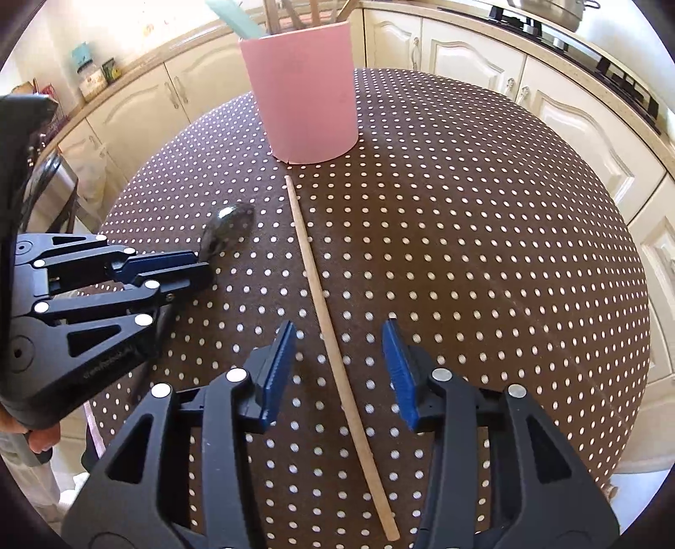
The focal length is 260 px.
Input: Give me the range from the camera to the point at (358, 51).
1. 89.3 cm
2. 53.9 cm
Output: 1. 89.3 cm
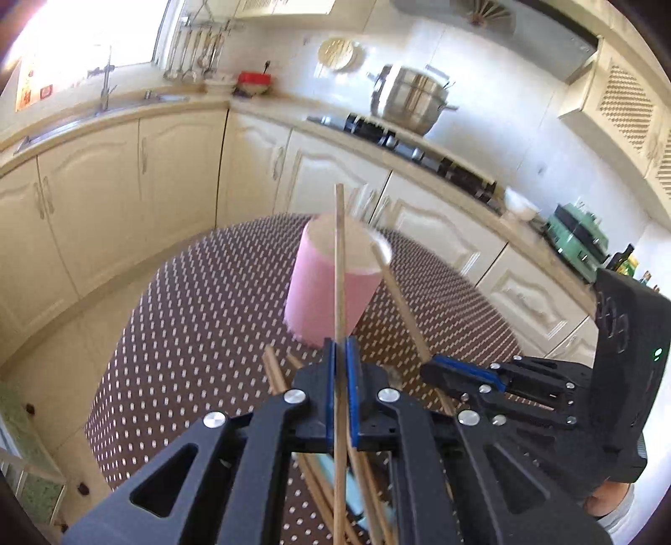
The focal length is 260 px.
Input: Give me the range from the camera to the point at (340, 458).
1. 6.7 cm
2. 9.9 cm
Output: 2. 9.9 cm
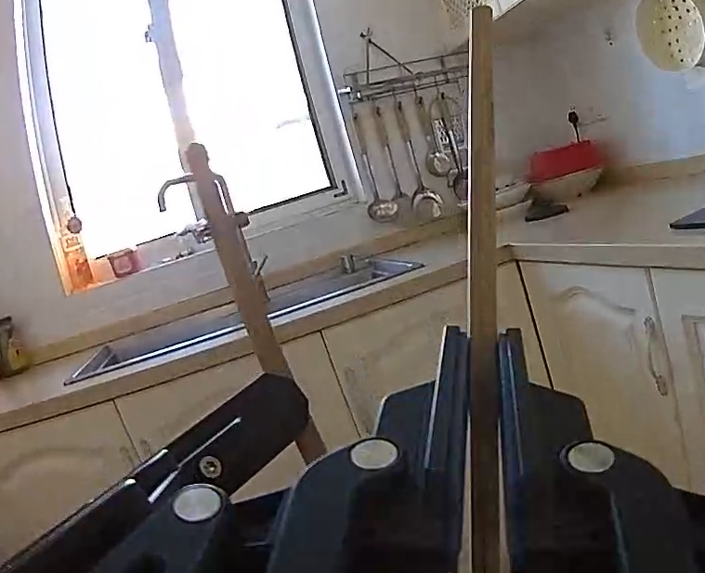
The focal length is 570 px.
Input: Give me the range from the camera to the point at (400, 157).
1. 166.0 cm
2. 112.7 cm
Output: 1. 166.0 cm
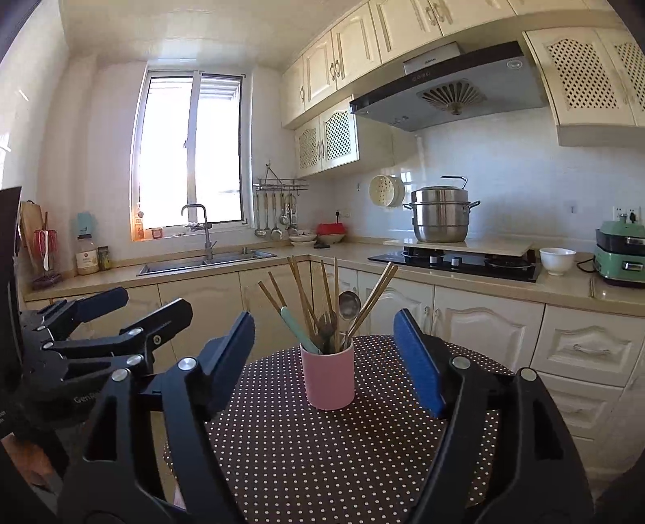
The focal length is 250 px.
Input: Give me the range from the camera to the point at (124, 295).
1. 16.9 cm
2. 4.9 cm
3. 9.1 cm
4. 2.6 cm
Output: 1. 16.9 cm
